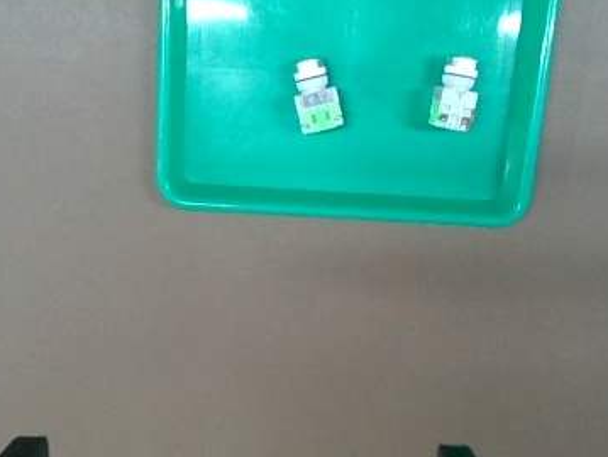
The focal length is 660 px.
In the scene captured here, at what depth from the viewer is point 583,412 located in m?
0.677

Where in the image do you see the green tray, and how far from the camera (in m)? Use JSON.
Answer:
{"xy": [381, 7], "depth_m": 0.579}

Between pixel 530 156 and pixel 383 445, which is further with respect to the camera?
pixel 383 445

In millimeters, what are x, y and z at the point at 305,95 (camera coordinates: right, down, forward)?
(1, -114, 566)

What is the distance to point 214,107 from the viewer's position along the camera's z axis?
0.595m

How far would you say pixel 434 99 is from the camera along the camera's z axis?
588 mm

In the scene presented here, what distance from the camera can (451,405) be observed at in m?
0.671

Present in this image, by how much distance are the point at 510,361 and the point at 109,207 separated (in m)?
0.422

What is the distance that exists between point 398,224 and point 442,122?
108 millimetres

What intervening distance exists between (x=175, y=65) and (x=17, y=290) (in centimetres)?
26.8

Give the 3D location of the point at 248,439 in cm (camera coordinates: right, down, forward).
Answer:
(-5.8, 21.8, 67.3)

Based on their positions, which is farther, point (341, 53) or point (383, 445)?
point (383, 445)

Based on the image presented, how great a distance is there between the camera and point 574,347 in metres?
0.661

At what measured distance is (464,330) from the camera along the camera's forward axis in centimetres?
65.2

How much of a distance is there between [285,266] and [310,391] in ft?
0.442

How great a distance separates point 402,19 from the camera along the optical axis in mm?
582

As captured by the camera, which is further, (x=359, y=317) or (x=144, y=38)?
(x=359, y=317)

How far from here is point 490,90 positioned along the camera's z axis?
0.598 metres
